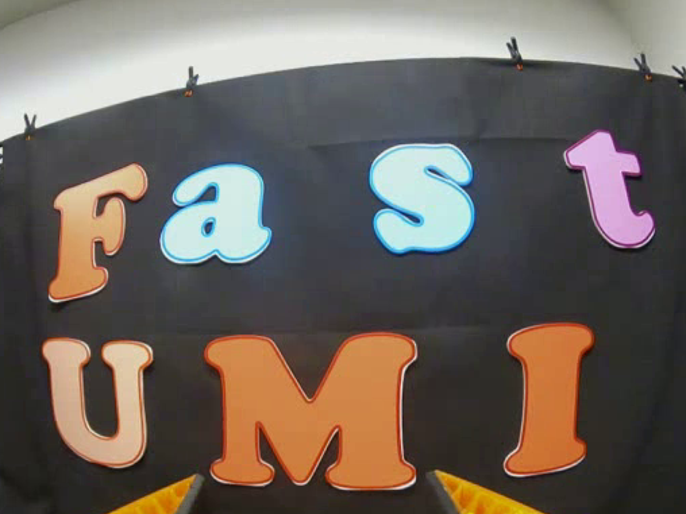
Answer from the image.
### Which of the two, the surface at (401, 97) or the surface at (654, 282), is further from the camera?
The surface at (401, 97)

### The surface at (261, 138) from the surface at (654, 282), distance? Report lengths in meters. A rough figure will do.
Around 0.77 m

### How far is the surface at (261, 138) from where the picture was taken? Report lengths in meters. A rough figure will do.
Around 0.81 m

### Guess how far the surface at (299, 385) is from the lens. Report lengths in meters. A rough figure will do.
Around 0.65 m

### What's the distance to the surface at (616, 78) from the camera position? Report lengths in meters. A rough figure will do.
Around 0.73 m

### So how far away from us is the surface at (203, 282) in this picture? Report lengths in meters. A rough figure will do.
Around 0.72 m

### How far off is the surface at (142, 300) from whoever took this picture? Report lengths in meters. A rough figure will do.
Around 0.73 m

